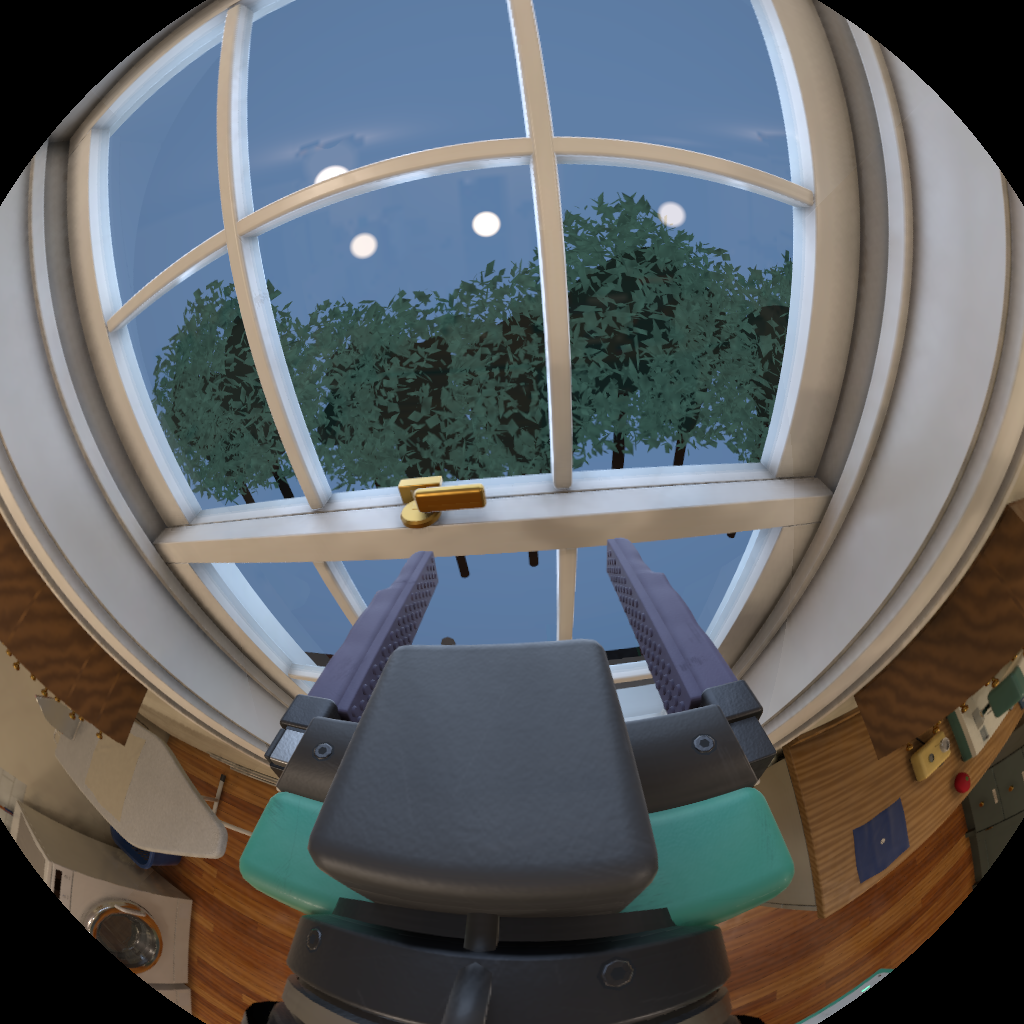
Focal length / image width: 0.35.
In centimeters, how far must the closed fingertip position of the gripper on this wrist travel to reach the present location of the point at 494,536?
11.7

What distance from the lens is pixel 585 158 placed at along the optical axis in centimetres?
15.0

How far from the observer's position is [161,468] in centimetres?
27.8

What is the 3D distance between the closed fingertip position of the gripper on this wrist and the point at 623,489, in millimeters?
160

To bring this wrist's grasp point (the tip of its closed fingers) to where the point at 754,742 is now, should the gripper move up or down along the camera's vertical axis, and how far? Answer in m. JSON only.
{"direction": "down", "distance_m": 0.024}

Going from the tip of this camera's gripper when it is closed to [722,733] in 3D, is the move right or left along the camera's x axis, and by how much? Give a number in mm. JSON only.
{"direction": "right", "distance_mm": 33}

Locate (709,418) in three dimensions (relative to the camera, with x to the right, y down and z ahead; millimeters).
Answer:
(3021, -1430, 4805)

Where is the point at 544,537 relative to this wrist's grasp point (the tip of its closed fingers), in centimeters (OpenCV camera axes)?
(2.2, -0.3, 11.7)

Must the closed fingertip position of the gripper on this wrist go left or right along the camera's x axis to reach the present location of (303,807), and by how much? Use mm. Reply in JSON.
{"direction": "left", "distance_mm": 37}

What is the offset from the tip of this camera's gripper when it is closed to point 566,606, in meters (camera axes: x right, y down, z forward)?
(0.049, 0.069, 0.175)

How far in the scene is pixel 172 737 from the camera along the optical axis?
1.165 meters

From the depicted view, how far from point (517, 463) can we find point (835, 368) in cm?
472.6

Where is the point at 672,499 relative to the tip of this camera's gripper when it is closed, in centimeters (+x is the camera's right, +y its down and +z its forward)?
(12.8, -3.4, 10.8)

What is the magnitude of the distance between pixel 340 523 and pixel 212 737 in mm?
954

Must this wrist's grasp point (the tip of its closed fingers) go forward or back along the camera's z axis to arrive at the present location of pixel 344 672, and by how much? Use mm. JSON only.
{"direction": "back", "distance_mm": 83}

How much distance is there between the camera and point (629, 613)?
12.4 centimetres

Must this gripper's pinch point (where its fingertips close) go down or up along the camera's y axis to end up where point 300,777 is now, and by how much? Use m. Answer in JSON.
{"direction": "down", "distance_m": 0.023}

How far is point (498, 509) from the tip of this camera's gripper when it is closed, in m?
0.122

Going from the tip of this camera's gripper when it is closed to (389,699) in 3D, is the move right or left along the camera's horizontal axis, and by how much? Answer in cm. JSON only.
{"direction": "left", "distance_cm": 1.9}

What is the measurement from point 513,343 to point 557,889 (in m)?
4.458
